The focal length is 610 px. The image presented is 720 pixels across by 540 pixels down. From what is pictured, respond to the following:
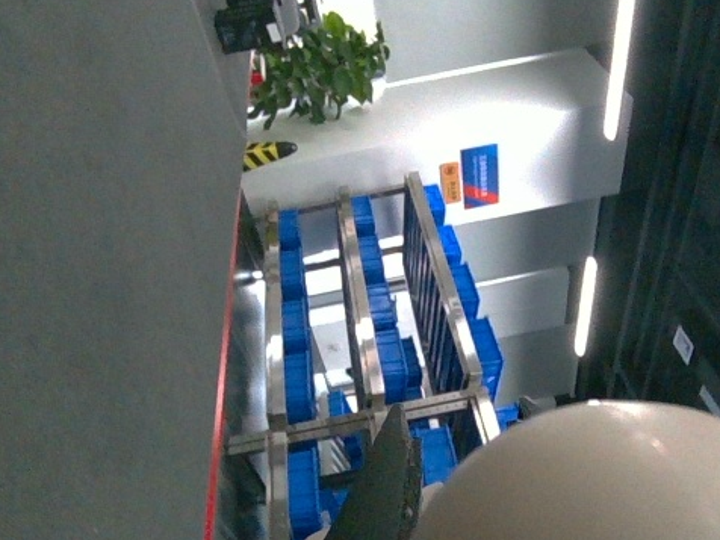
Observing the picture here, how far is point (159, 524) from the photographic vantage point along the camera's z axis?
58.3cm

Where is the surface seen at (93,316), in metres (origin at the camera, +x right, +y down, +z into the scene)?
(-0.231, 0.041, 0.543)

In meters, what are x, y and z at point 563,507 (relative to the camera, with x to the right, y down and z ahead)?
(0.026, 0.030, 0.075)

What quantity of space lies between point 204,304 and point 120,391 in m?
0.312

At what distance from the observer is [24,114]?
0.504 m

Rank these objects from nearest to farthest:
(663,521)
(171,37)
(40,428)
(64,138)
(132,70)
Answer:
(663,521), (40,428), (64,138), (132,70), (171,37)

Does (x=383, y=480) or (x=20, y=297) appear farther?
(x=20, y=297)

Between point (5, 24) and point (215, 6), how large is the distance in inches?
37.85

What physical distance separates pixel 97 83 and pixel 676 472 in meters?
0.702

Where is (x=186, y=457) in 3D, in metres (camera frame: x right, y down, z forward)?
(-0.191, 0.209, 0.684)

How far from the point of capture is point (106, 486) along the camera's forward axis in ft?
1.651

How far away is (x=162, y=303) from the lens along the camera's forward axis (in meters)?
0.714

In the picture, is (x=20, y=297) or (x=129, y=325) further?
(x=129, y=325)

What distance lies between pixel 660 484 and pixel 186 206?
2.843 feet

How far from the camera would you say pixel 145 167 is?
0.750 m

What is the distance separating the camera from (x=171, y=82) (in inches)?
36.82

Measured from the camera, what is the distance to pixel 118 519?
50.8 centimetres

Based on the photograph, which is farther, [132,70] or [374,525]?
[132,70]

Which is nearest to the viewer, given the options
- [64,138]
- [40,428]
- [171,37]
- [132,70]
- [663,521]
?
[663,521]

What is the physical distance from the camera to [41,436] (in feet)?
1.419

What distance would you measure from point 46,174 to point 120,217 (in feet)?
0.442

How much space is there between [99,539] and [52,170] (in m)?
0.301

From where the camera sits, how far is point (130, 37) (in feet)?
2.599
